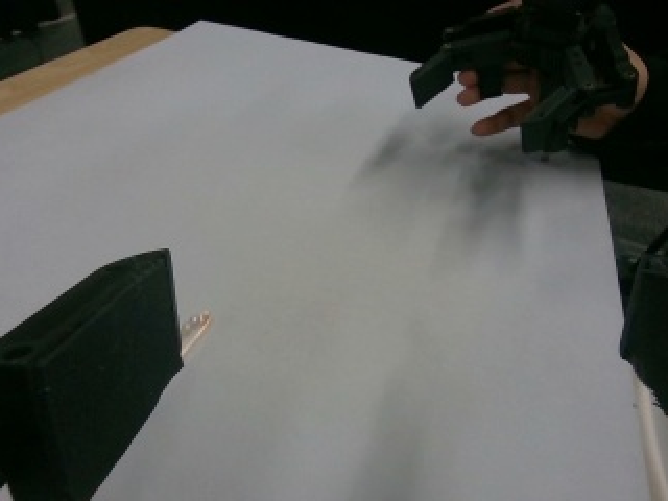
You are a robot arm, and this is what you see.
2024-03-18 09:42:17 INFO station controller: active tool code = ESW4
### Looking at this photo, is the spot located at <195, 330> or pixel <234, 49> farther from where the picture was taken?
pixel <234, 49>

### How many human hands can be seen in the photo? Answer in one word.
One

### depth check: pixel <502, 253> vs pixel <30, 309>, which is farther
pixel <502, 253>

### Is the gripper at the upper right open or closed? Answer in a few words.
Open

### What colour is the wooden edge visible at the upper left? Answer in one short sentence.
It is light brown.

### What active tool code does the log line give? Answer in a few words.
ESW4

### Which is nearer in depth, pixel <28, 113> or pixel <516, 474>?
pixel <516, 474>

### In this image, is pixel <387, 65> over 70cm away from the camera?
no

